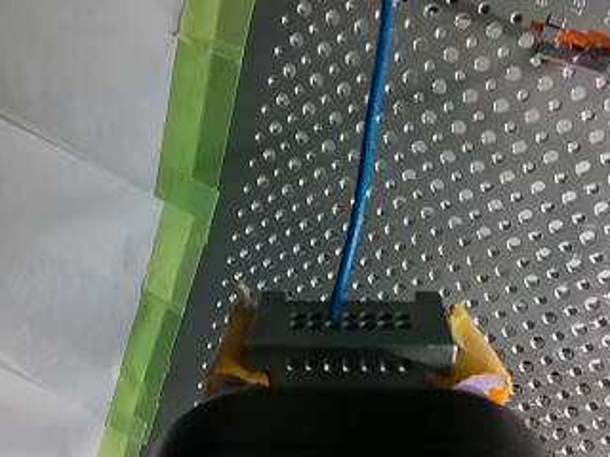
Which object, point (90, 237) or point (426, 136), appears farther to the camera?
point (90, 237)

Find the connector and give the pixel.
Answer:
[351, 334]

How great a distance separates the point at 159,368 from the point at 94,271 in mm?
100

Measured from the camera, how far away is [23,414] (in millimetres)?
587

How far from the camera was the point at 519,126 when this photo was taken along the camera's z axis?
0.352m

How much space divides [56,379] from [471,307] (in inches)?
15.63

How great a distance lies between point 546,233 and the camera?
1.191 ft

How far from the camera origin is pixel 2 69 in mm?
480

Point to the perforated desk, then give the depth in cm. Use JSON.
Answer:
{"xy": [525, 237], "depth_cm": 36.8}

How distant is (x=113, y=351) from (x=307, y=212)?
23.3 cm

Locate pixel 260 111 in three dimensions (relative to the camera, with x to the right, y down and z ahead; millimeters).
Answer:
(-31, -82, 408)

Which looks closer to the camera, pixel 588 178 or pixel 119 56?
pixel 588 178

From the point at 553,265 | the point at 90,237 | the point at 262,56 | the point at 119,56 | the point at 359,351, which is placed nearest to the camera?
the point at 359,351

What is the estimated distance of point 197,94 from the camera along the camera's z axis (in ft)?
1.381

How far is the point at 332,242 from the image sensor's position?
416 mm

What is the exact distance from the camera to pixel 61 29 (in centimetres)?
44.8

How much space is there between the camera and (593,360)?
378 mm

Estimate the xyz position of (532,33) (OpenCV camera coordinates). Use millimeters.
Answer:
(135, -116, 337)

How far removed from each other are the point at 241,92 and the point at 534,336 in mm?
265

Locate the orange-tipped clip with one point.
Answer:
(586, 39)
